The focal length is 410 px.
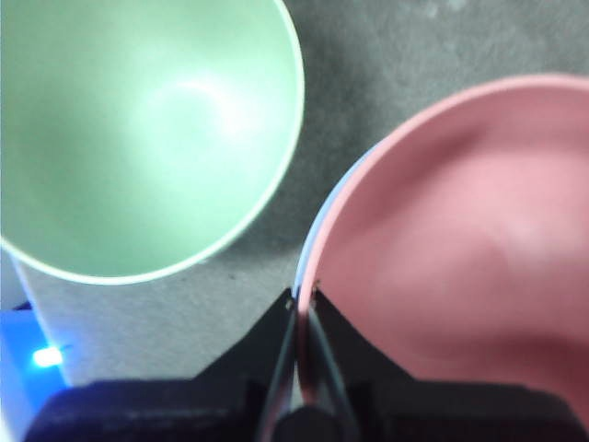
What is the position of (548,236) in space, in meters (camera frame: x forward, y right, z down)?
(0.171, 0.101, 0.007)

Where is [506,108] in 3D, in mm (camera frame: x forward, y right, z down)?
(132, 65, -35)

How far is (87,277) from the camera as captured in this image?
155 mm

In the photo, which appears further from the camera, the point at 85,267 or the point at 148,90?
the point at 148,90

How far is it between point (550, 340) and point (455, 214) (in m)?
0.063

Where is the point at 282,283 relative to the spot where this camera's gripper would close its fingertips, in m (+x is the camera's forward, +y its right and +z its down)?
(0.091, -0.010, 0.009)

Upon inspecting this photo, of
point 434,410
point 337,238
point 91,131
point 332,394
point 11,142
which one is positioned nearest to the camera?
point 434,410

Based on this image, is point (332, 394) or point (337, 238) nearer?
point (332, 394)

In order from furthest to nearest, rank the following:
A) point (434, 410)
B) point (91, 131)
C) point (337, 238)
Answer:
1. point (91, 131)
2. point (337, 238)
3. point (434, 410)

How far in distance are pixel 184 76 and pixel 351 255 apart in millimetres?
148

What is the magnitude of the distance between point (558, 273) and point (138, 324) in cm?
20.7

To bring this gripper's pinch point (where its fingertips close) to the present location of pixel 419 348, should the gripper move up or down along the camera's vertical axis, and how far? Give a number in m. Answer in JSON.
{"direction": "down", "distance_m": 0.028}

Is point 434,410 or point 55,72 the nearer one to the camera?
point 434,410

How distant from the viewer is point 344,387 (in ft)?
0.246

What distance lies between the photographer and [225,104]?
0.761 ft

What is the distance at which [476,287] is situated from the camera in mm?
178

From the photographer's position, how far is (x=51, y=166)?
200 mm

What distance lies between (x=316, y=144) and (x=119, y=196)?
10.9 centimetres

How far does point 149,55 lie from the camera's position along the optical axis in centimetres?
23.3

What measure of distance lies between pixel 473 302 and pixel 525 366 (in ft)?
0.101

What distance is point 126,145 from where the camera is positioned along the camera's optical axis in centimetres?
23.5

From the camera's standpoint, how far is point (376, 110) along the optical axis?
22.9 centimetres

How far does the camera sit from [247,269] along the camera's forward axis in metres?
0.227

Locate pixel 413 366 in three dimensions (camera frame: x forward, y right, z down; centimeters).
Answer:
(16.6, 4.5, 5.9)

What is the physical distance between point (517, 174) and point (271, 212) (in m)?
0.121

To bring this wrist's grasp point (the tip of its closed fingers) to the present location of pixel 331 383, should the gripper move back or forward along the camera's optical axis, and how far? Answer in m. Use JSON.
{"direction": "back", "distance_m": 0.049}

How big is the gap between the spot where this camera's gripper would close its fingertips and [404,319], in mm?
61
